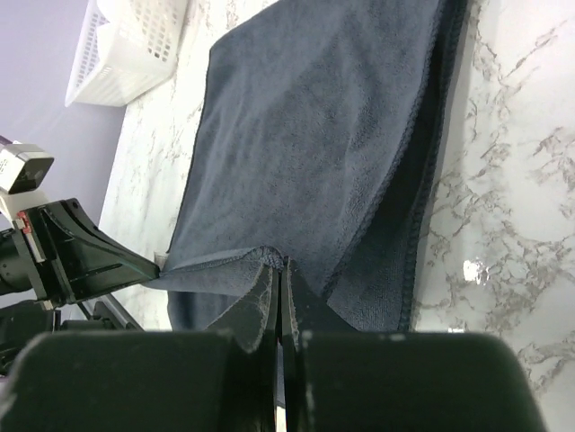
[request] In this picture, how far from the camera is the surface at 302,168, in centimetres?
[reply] 27.2 cm.
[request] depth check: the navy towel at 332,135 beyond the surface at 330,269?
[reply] Yep.
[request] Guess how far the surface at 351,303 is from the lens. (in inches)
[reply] 8.5 in.
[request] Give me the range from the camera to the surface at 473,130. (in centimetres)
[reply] 18.2 cm.
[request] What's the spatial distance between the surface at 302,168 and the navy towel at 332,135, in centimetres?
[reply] 3.4 cm.
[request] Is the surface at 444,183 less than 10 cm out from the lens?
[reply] Nope.
